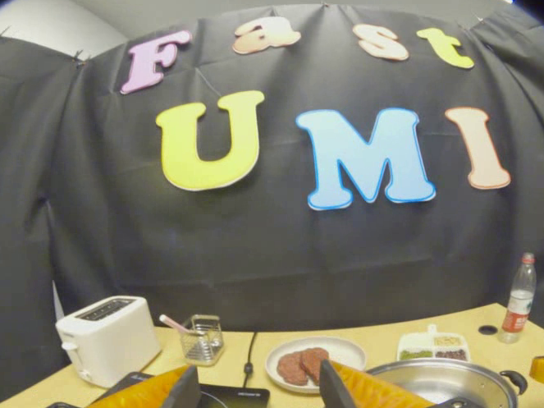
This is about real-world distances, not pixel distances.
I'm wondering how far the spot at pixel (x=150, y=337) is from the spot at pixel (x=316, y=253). approx 515 mm
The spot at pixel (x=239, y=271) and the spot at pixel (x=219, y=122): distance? About 518 mm apart.
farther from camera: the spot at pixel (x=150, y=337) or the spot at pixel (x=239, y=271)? Looks like the spot at pixel (x=239, y=271).
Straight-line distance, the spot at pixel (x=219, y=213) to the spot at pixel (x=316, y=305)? Estimated: 413 mm.
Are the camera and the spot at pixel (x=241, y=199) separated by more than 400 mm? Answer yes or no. Yes
